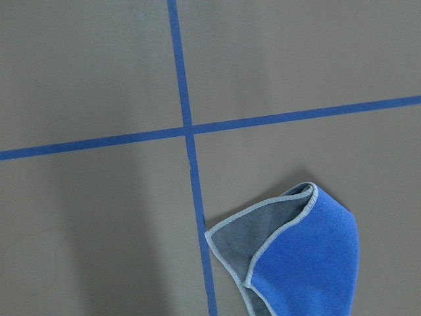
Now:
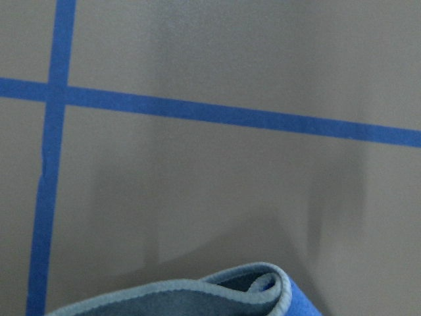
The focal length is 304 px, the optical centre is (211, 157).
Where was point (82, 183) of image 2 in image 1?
[209, 167]
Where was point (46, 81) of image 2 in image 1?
[182, 126]
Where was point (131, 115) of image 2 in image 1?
[223, 131]
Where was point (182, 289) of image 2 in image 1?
[268, 203]
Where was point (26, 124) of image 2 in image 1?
[179, 147]
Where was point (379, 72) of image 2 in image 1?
[336, 79]
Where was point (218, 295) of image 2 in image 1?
[285, 200]
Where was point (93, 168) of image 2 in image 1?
[212, 160]
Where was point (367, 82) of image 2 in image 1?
[331, 86]
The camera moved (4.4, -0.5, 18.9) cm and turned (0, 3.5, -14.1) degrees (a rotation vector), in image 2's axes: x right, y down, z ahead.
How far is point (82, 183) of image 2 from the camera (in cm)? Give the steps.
Match in image 1: (209, 167)
Lens distortion: small
Corrected for the turn = (209, 167) rotated by (0, -3.5, 14.1) degrees = (188, 164)
Parallax in x = 188 - 82 = 106 px
Pixels from centre = 188 - 211 = -23 px
Depth = (focal length × move right - pixels from centre × move ahead) / parallax = (304 × 4.4 - (-23) × 18.9) / 106 = (1337.6 - (-434.7)) / 106 = 1772.3 / 106 = 16.7 cm
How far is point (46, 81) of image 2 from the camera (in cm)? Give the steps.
Match in image 1: (182, 126)
Lens distortion: small
Corrected for the turn = (182, 126) rotated by (0, -3.5, 14.1) degrees = (172, 117)
Parallax in x = 172 - 46 = 126 px
Pixels from centre = 172 - 211 = -39 px
Depth = (focal length × move right - pixels from centre × move ahead) / parallax = (304 × 4.4 - (-39) × 18.9) / 126 = (1337.6 - (-737.1)) / 126 = 2074.7 / 126 = 16.5 cm
